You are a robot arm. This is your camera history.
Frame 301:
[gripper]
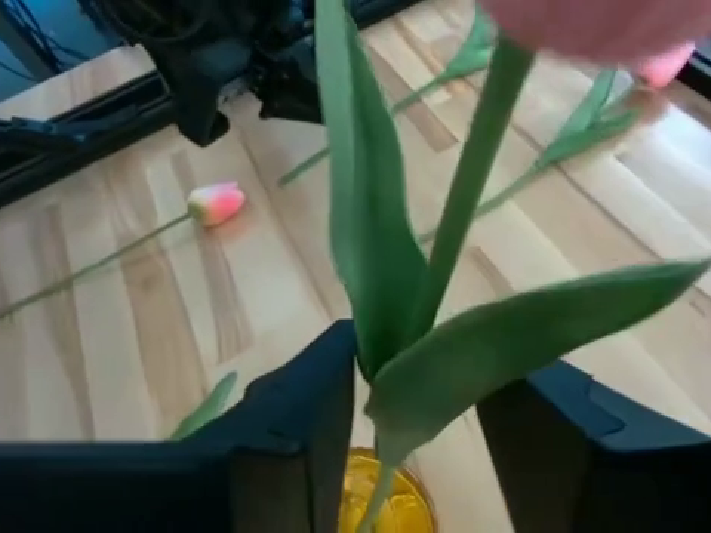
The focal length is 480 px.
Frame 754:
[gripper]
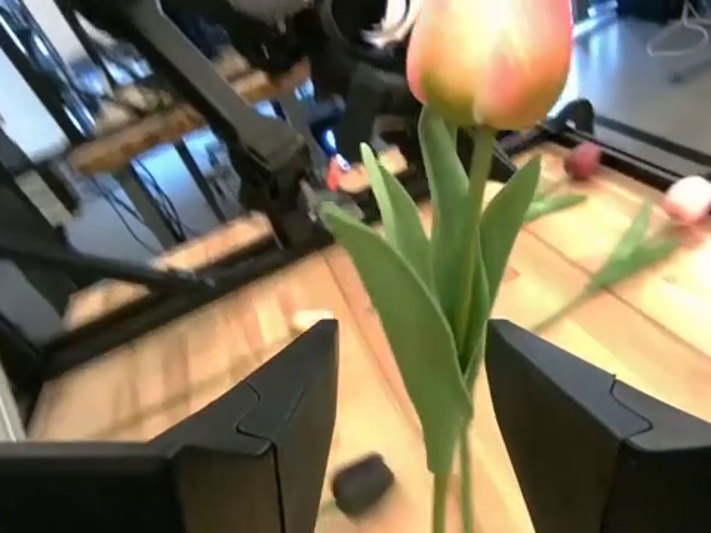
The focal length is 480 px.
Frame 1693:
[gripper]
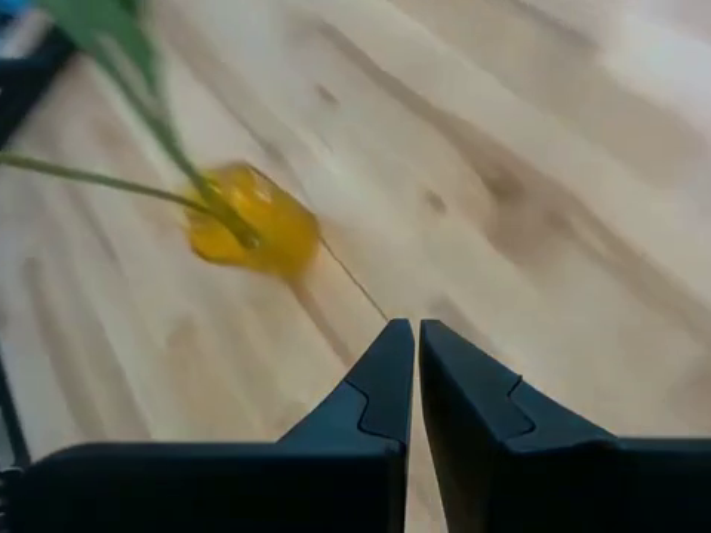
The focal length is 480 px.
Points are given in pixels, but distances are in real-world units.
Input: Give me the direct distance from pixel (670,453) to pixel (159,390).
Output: The segment joining pixel (670,453) and pixel (159,390) has a length of 17.6 inches.
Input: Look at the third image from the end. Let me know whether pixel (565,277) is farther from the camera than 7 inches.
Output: yes
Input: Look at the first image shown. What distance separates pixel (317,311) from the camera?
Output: From where the picture was taken, pixel (317,311) is about 14.2 inches away.
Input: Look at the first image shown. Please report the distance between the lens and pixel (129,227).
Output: The estimated depth of pixel (129,227) from the camera is 17.7 inches.
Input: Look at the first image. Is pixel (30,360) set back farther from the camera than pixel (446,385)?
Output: yes
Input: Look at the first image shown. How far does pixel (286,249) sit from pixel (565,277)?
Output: A string stretched from pixel (565,277) to pixel (286,249) would measure 8.4 inches.
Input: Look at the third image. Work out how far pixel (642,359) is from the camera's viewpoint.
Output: The distance from the camera to pixel (642,359) is 10.3 inches.
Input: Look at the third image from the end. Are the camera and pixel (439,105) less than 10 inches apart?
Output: no
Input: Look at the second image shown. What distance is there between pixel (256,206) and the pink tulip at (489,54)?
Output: Straight-line distance, pixel (256,206) to the pink tulip at (489,54): 19.1 inches.
